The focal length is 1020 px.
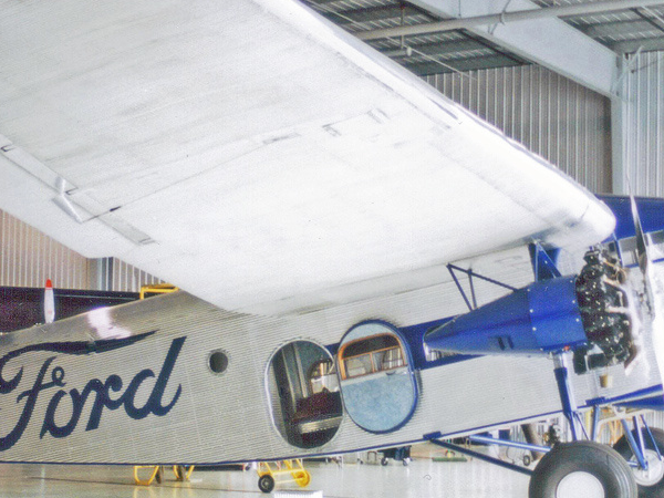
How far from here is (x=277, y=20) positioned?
169 inches

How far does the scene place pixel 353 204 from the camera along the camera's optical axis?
655 cm

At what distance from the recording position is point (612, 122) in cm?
2236

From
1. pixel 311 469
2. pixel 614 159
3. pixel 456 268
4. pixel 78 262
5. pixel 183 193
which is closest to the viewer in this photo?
pixel 183 193

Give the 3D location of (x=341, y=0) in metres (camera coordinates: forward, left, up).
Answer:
(19.14, -0.17, 4.61)

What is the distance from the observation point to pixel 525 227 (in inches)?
295

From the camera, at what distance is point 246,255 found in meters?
7.35

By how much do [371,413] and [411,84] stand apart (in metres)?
4.07

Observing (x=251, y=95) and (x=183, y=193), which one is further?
(x=183, y=193)

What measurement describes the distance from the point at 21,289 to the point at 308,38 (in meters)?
14.7

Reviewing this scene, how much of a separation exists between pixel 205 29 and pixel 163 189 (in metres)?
1.82

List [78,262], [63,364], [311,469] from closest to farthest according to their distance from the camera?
[63,364] → [311,469] → [78,262]

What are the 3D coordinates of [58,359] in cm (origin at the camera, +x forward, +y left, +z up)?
(1005, 272, -109)

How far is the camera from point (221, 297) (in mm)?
8449

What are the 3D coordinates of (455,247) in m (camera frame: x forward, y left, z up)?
(7.76, -0.93, 0.01)

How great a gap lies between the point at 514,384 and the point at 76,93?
4775 millimetres

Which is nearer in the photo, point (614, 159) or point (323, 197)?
point (323, 197)

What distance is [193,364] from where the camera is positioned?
30.6ft

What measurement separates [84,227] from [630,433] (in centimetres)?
627

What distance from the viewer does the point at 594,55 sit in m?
21.6

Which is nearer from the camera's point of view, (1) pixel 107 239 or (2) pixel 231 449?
(1) pixel 107 239

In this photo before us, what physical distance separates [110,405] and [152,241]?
340 centimetres

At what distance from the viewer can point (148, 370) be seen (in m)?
9.53
